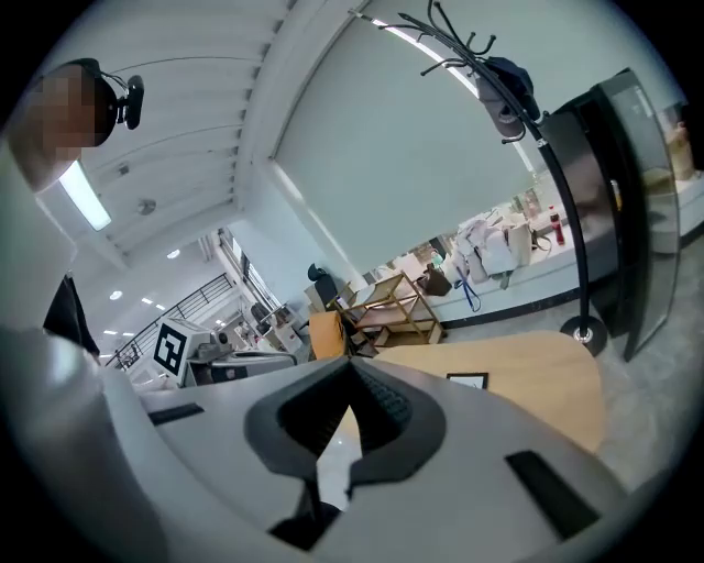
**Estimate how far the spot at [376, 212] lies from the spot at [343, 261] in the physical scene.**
Approximately 68.6 centimetres.

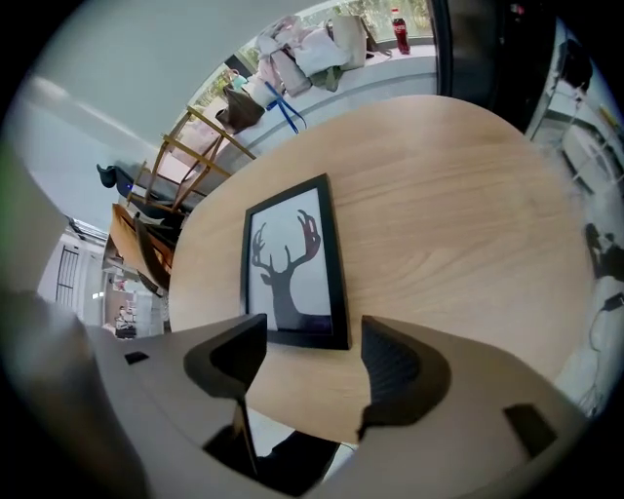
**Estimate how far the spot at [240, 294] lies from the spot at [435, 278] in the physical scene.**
Approximately 24.9 centimetres.

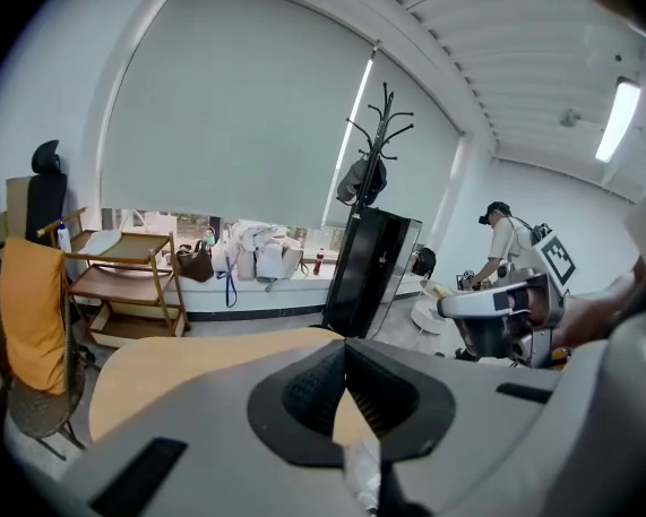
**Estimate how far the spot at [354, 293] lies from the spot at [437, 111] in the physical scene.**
Approximately 224.4 centimetres.

